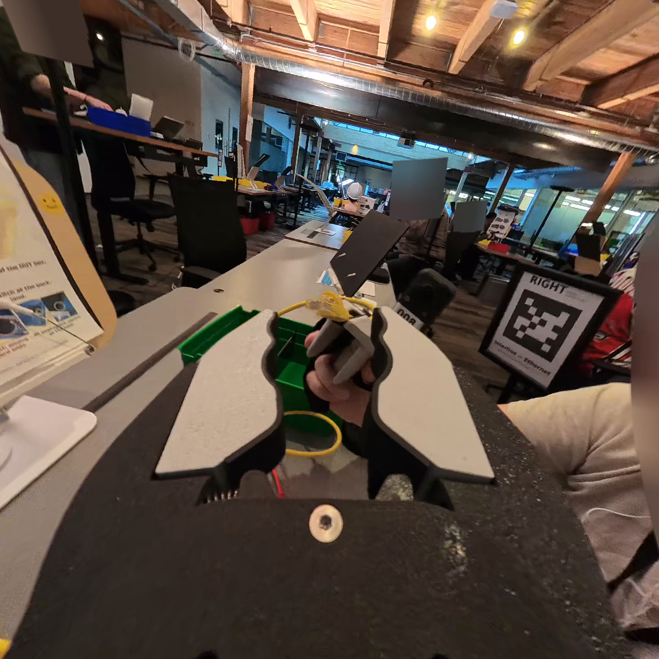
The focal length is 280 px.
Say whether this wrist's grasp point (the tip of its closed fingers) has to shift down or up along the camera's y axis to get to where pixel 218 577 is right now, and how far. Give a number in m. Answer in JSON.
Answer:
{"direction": "down", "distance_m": 0.047}

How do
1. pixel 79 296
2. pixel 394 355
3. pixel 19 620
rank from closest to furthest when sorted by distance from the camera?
1. pixel 394 355
2. pixel 19 620
3. pixel 79 296

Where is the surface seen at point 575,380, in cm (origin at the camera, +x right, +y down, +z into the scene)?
(128.0, 26.7, 144.1)

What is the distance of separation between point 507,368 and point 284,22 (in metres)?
6.693

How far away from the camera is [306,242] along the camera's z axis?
201.6cm

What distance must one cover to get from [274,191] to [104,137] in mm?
3247

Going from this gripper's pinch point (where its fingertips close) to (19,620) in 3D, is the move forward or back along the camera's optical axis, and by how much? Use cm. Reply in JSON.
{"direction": "forward", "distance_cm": 9.5}

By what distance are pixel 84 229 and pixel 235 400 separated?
7.127 feet

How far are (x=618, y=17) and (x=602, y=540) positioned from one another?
16.885 feet

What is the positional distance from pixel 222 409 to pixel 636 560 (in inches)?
18.64

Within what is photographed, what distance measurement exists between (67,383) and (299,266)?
44.58 inches

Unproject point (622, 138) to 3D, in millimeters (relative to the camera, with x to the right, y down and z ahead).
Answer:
(4842, -3159, 4565)

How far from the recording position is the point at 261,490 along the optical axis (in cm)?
5.7

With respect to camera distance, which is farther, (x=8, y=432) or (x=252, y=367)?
(x=8, y=432)

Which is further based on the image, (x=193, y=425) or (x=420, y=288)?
(x=420, y=288)

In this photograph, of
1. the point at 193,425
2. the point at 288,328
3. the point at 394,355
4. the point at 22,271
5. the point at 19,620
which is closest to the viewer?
the point at 193,425

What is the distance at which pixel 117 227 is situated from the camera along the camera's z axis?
11.321ft

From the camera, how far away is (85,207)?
1582 millimetres

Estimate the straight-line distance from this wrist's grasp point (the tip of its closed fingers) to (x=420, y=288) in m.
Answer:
0.187

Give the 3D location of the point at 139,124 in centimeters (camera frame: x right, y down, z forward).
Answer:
(-128.0, -138.4, 186.7)

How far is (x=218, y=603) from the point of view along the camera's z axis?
40 mm

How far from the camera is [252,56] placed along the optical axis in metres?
4.767

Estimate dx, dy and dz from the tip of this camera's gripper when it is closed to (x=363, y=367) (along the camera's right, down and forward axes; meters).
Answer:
(0.031, 0.042, 0.098)

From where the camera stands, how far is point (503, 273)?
4891 millimetres

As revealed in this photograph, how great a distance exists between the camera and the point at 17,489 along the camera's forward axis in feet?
1.040

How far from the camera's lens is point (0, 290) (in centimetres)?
28.2

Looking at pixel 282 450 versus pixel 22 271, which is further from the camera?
pixel 22 271
